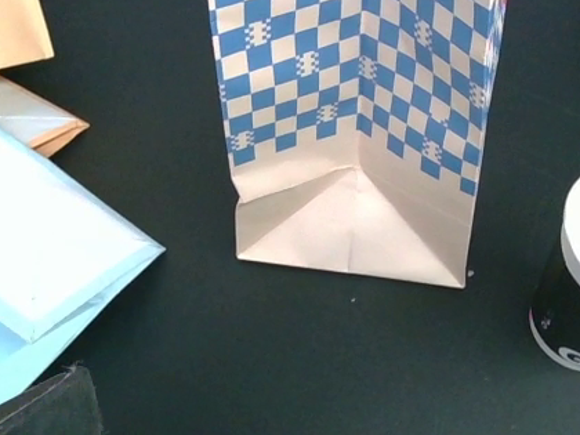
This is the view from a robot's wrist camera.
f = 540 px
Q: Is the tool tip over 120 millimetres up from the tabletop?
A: yes
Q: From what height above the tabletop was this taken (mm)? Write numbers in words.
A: three hundred twenty millimetres
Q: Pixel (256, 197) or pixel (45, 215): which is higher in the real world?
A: pixel (256, 197)
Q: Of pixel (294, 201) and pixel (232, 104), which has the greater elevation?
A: pixel (232, 104)
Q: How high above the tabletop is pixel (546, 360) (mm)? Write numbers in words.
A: zero millimetres
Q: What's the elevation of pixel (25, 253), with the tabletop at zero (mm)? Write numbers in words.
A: fifty-one millimetres
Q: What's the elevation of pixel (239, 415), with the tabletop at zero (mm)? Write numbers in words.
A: zero millimetres
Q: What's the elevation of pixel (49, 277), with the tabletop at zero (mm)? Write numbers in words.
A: forty-six millimetres
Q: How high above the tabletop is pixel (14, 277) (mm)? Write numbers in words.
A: fifty-five millimetres
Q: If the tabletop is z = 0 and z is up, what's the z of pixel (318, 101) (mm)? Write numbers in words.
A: one hundred twenty-four millimetres
